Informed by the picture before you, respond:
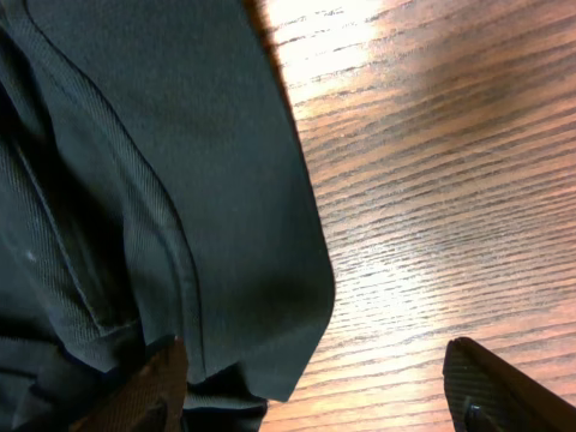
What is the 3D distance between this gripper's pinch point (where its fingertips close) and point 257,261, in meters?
0.066

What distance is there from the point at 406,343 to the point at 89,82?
158 mm

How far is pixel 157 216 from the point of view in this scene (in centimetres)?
14.6

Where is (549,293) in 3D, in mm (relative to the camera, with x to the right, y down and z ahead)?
(99, 29, 140)

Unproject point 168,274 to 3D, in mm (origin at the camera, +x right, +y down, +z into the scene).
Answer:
(-46, 22, 154)

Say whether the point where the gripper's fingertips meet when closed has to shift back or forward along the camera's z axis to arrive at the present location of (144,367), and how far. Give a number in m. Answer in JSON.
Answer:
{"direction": "back", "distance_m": 0.019}

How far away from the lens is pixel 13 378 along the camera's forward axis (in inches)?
8.63

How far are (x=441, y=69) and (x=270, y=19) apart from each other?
0.055 meters

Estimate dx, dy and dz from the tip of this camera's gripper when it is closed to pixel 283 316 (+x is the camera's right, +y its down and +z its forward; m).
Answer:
(-0.008, 0.007, 0.068)

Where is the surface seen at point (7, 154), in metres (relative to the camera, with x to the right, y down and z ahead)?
(-0.089, -0.020, 0.130)

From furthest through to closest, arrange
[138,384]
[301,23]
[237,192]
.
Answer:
[237,192], [301,23], [138,384]

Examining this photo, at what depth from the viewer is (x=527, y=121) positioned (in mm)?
116

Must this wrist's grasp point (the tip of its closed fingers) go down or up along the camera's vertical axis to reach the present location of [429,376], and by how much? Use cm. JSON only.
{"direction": "down", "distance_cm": 3.9}

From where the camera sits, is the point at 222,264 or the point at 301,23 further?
the point at 222,264

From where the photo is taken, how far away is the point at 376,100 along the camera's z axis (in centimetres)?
12.5

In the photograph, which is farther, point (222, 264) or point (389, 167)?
point (222, 264)

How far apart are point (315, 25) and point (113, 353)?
0.132m

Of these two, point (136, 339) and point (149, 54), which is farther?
point (136, 339)

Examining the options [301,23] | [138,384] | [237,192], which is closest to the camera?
[138,384]

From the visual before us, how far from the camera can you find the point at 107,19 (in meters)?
0.123

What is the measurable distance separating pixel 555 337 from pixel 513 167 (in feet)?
0.251

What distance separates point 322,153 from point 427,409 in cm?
13.7

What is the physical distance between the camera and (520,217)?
0.426ft

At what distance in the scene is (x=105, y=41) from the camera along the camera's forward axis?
0.126 m

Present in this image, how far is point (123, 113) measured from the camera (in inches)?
5.29

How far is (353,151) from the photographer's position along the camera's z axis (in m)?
0.135

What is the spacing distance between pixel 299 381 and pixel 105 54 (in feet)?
0.540
